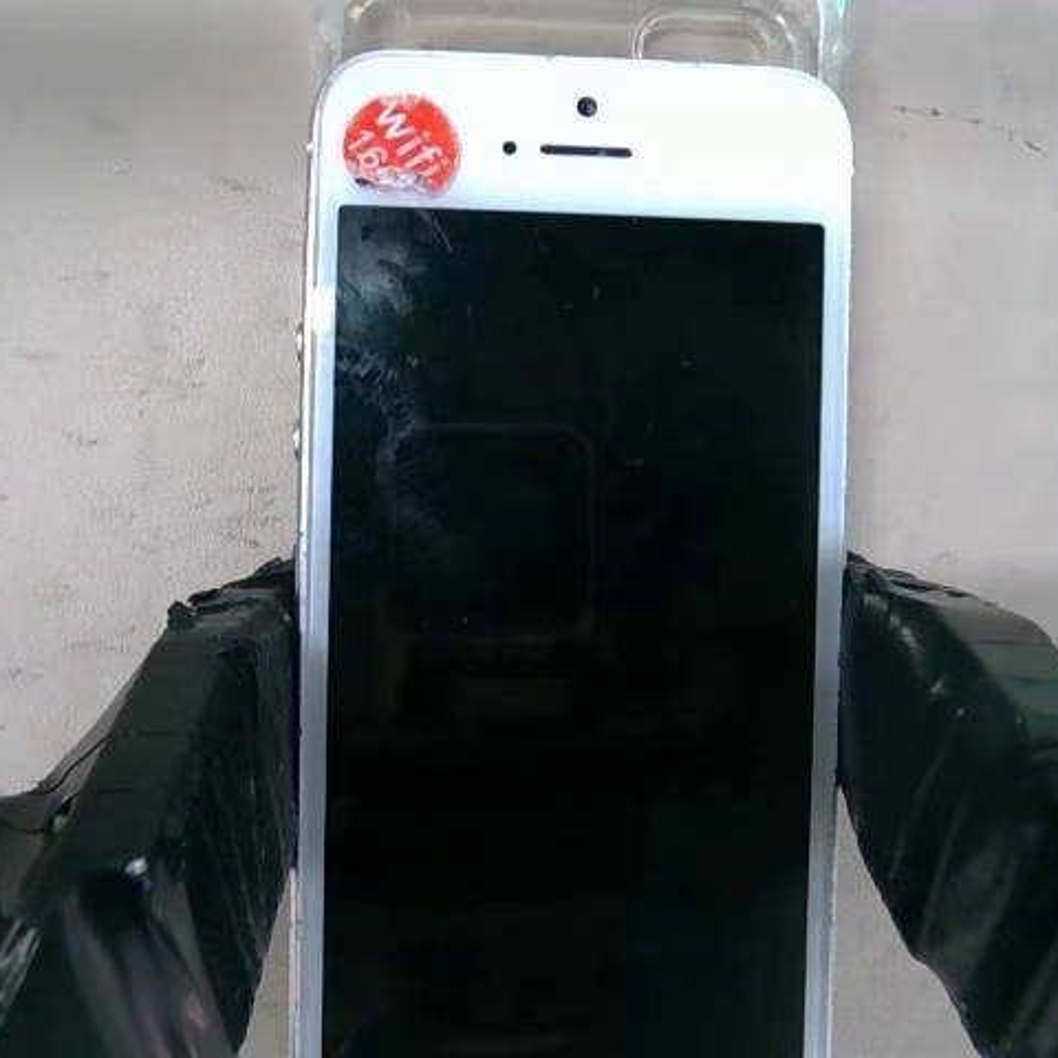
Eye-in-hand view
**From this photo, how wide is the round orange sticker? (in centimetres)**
1.2

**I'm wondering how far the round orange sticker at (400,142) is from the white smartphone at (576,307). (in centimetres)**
2.5

